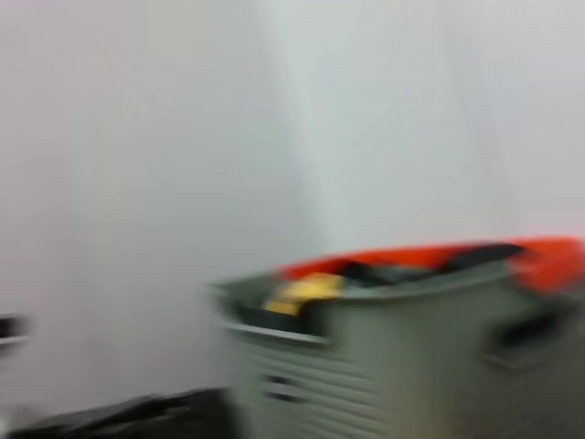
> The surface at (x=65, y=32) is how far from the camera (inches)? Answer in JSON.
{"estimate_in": 29.8}
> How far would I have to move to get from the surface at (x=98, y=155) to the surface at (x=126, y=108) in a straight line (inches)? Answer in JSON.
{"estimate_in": 3.1}
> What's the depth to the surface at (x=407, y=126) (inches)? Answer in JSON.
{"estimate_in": 25.5}
